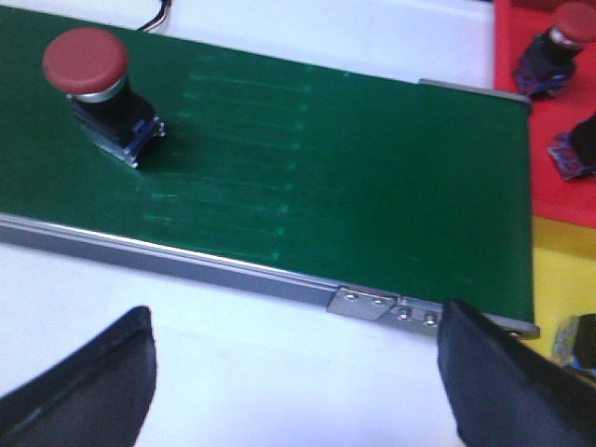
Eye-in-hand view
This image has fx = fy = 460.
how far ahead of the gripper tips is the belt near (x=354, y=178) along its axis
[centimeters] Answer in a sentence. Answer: Looking down the gripper's axis, the fingertips are behind the belt near (x=354, y=178) by 17.5 cm.
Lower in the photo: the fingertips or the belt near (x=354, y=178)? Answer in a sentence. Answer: In the photo, the fingertips appear lower than the belt near (x=354, y=178).
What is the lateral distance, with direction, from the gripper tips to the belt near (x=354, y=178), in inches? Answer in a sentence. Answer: For the fingers to line up with the belt near (x=354, y=178), the hand should shift 1.3 in right.
